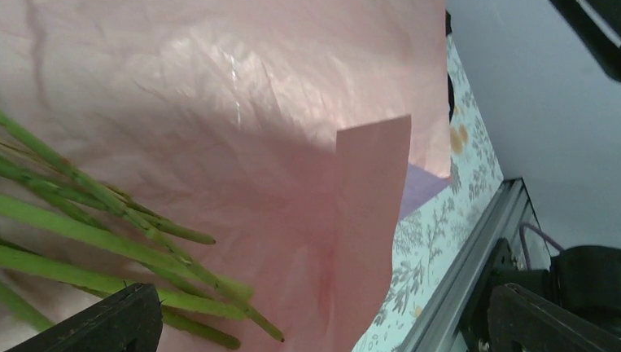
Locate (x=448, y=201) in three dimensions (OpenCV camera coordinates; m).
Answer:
(0.169, 0.031, 0.425)

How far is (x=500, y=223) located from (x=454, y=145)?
15.6 cm

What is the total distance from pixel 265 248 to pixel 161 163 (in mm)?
81

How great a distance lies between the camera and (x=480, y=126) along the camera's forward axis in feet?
1.885

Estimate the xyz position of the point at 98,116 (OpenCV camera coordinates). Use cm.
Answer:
(-10.4, -2.9, 17.4)

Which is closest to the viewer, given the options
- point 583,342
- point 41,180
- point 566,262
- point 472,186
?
point 583,342

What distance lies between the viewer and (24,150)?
13.8 centimetres

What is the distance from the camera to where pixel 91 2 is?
0.184 metres

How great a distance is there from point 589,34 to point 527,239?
0.494 metres

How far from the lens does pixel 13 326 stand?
0.135 meters

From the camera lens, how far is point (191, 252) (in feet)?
0.623

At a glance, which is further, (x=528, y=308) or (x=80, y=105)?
(x=80, y=105)

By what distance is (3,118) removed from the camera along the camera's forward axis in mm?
128

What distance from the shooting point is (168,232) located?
6.71 inches

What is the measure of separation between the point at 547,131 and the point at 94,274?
2.262 ft

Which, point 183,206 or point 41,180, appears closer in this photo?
point 41,180

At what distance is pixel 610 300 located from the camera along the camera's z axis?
0.317m

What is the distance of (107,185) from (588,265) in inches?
16.68

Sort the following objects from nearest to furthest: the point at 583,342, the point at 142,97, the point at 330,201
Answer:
the point at 583,342, the point at 142,97, the point at 330,201

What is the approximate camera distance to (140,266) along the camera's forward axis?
16.9 cm

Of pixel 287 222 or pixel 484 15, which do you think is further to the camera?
pixel 484 15

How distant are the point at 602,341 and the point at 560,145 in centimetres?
66.4

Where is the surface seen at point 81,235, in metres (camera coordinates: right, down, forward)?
(-0.089, 0.023, 0.139)
